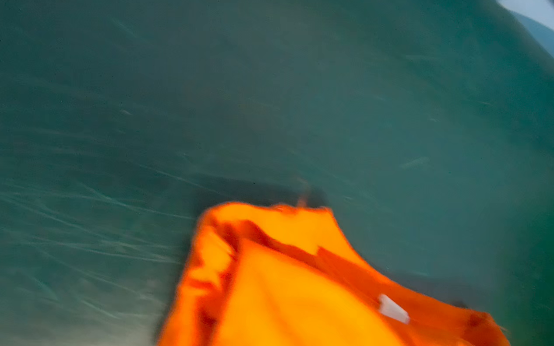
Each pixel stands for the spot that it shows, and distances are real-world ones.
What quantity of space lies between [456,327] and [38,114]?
0.285 m

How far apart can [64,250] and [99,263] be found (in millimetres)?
16

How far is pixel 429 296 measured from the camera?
8.58 inches

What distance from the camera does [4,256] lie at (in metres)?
0.125

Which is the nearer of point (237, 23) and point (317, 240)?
point (237, 23)

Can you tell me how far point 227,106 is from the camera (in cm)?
15.5

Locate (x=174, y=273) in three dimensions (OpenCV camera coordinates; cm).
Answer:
(-5.2, 4.8, 15.1)

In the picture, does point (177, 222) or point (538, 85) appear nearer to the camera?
point (177, 222)

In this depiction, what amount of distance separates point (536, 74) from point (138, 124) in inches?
12.31

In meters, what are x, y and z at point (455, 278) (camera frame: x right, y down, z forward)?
(0.139, 0.077, 0.228)

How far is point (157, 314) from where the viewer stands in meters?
0.149

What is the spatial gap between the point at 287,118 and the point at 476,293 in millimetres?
209

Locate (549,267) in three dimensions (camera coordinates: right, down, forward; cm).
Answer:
(25.5, 8.3, 27.4)

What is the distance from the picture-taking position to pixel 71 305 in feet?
0.442

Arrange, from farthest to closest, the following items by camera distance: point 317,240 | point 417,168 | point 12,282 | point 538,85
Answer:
point 538,85, point 417,168, point 317,240, point 12,282

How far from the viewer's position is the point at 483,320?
0.726 ft

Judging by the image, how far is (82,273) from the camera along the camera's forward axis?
13.6 cm

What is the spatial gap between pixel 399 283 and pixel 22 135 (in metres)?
0.228

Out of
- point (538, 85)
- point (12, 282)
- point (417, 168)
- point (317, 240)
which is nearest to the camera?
point (12, 282)

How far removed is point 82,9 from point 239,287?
140mm

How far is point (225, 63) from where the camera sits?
15.4 cm

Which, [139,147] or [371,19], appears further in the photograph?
[371,19]

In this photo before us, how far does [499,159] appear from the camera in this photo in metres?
0.239
